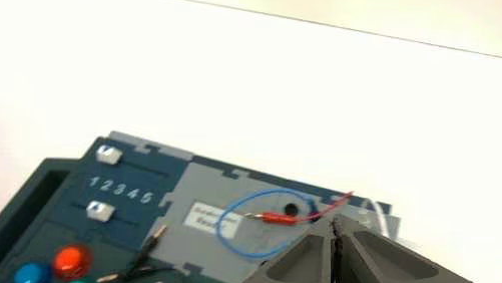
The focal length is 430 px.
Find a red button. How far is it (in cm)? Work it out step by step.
Position in the image: (72, 259)
Edges: (53, 262), (90, 262)
Span in the image = 90 − 53 = 37 px
Real span ≈ 3.0 cm
Distance = focal length × real span ÷ span in the image = 430 × 3.0 ÷ 37 = 34.9 cm
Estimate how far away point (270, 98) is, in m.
0.570
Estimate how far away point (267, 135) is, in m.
0.535
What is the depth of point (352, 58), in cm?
60.1
